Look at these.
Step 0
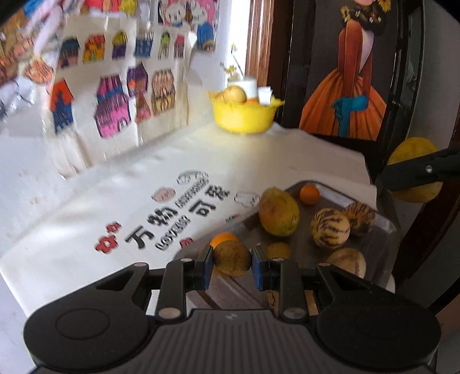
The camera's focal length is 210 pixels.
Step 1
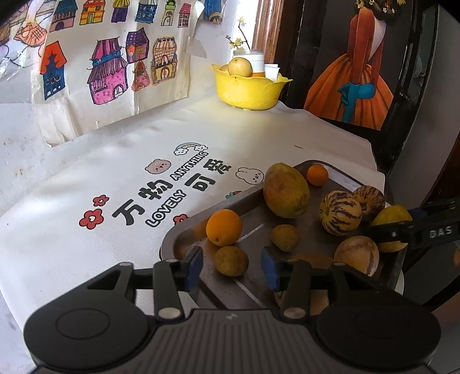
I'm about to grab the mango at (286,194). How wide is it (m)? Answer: 0.053 metres
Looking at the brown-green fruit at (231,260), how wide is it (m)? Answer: 0.030 metres
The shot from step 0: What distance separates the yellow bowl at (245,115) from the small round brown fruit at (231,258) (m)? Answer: 0.448 metres
